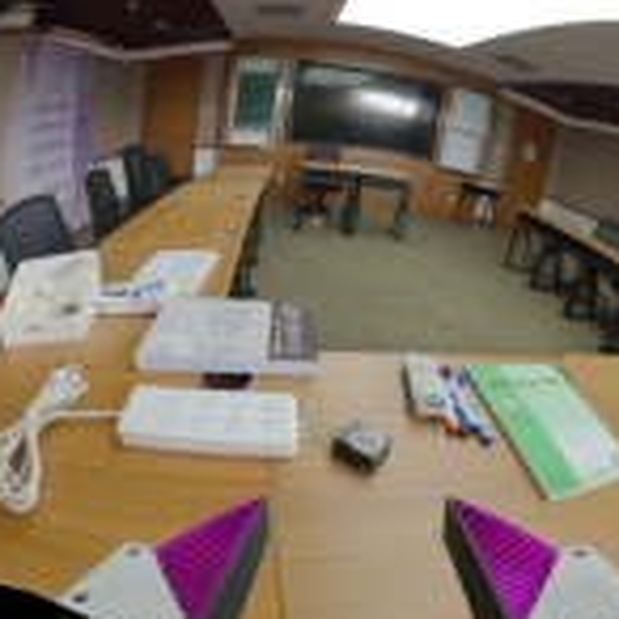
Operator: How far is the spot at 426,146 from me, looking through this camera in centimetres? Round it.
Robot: around 525 centimetres
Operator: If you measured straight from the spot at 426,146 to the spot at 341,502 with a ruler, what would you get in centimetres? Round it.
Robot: around 591 centimetres
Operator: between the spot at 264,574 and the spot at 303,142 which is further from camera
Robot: the spot at 303,142
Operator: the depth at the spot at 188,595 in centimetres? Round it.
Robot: around 7 centimetres
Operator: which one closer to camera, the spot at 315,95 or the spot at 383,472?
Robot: the spot at 383,472
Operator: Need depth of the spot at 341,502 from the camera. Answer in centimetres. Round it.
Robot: around 35 centimetres
